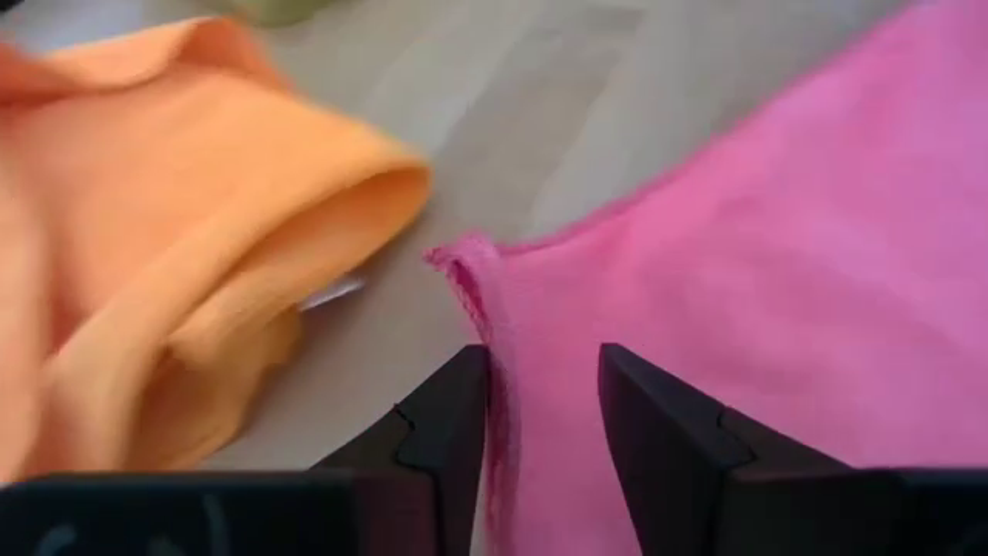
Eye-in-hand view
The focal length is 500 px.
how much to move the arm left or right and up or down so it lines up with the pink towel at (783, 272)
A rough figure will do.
right: 3 inches / up: 0 inches
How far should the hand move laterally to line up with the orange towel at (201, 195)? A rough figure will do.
left: 4 inches
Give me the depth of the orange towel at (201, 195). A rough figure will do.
6 inches
